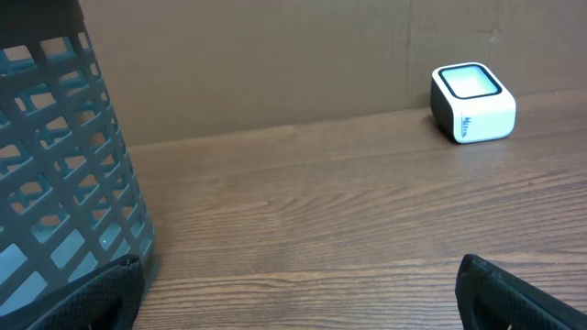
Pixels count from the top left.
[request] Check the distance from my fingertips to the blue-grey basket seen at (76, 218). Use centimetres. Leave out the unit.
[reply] 18.7
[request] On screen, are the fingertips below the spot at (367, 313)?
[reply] no
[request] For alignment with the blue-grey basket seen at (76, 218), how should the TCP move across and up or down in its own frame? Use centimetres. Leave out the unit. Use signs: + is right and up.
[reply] (-15.1, -5.1)
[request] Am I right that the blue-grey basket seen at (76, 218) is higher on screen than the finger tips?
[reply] yes
